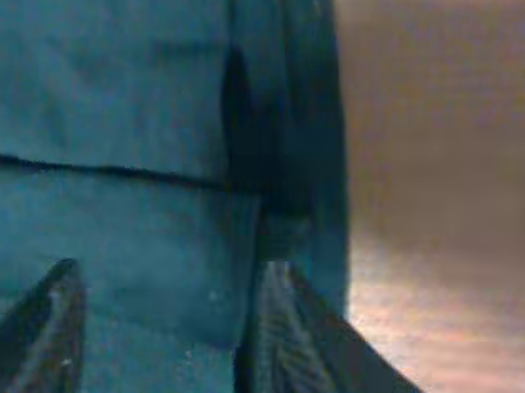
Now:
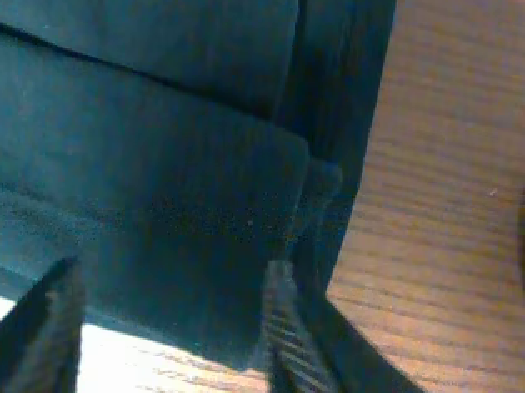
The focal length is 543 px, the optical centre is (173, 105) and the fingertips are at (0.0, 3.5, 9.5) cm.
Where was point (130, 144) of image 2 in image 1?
[97, 240]
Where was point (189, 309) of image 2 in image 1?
[171, 388]
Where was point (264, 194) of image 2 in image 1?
[222, 264]
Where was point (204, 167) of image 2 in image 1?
[163, 249]
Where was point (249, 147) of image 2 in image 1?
[199, 218]
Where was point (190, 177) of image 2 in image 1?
[153, 261]
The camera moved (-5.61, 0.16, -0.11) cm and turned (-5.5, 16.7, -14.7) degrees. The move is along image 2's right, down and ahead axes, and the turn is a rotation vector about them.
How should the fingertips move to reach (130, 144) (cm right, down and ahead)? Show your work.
In image 1: (97, 240)
Lens distortion: small
Corrected for the turn = (97, 240) rotated by (5.5, -16.7, 14.7) degrees = (-101, 150)
Disparity in x = -101 − 130 = -231 px
Pixels from centre = -101 − 173 = -274 px
Depth = (focal length × move right − pixels from centre × move ahead) / disparity = (543 × (-5.61) − (-274) × (-0.11)) / (-231) = (-3046.23 − 30.14) / (-231) = -3076.37 / (-231) = 13.3 cm
Right of the camera = (x − centre x) × depth / focal length = (130 − 173) × 13.3 / 543 = -1.1 cm
Down from the camera = (y − centre y) × depth / focal length = (144 − 105) × 13.3 / 543 = 1.0 cm
Offset = (right, down, depth) − fingertips = (-1.1, 1.0, 13.3) − (0.0, 3.5, 9.5) = (-1.1, -2.5, 3.8) cm
Between the fingers? no
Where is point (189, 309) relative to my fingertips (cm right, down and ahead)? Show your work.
In image 1: (171, 388)
Lens distortion: small
Corrected for the turn = (171, 388) rotated by (5.5, -16.7, 14.7) degrees = (-55, 310)
Disparity in x = -55 − 189 = -244 px
Pixels from centre = -55 − 173 = -228 px
Depth = (focal length × move right − pixels from centre × move ahead) / disparity = (543 × (-5.61) − (-228) × (-0.11)) / (-244) = (-3046.23 − 25.08) / (-244) = -3071.31 / (-244) = 12.6 cm
Right of the camera = (x − centre x) × depth / focal length = (189 − 173) × 12.6 / 543 = 0.4 cm
Down from the camera = (y − centre y) × depth / focal length = (309 − 105) × 12.6 / 543 = 4.7 cm
Offset = (right, down, depth) − fingertips = (0.4, 4.7, 12.6) − (0.0, 3.5, 9.5) = (0.4, 1.2, 3.1) cm
Between the fingers? no
